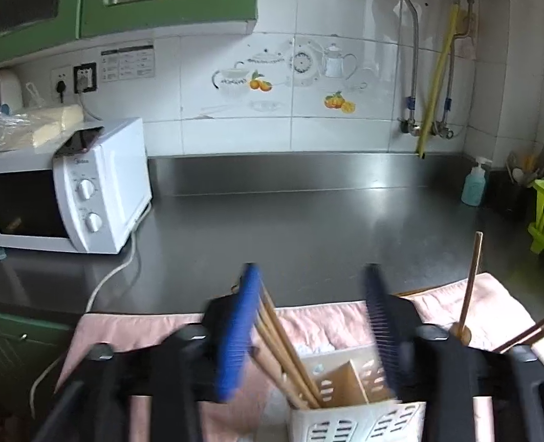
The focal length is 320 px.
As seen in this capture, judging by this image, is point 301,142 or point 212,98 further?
point 301,142

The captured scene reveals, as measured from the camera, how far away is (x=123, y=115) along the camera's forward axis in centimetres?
83.7

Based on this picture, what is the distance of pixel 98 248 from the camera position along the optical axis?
0.63m

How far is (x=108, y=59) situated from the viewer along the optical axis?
0.75 metres

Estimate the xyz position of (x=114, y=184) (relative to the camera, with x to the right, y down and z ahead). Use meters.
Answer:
(-0.343, -0.071, 0.620)

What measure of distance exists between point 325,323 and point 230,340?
41.6 cm

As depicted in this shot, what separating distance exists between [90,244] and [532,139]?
139.6 cm

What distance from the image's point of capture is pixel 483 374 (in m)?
0.07

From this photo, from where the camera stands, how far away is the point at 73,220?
0.57 metres

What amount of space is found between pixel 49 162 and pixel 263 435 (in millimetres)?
614

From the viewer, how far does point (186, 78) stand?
0.81 meters

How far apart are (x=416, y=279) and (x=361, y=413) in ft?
1.39

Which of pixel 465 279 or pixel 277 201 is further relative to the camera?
pixel 277 201

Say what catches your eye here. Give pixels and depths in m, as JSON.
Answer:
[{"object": "pink cloth", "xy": [319, 322], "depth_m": 0.480}, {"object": "soap bottle", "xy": [473, 184], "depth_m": 0.857}, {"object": "steel counter", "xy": [309, 220], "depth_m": 0.814}, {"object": "white slotted caddy", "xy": [355, 419], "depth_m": 0.229}, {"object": "single chopstick", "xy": [470, 286], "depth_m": 0.265}, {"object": "white microwave", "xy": [68, 189], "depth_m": 0.547}]

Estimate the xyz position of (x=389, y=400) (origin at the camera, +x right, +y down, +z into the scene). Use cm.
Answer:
(9.0, 15.0, 21.5)

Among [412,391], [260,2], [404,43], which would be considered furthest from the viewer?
[404,43]

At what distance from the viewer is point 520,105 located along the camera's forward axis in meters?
0.76

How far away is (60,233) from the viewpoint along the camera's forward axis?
0.60 meters
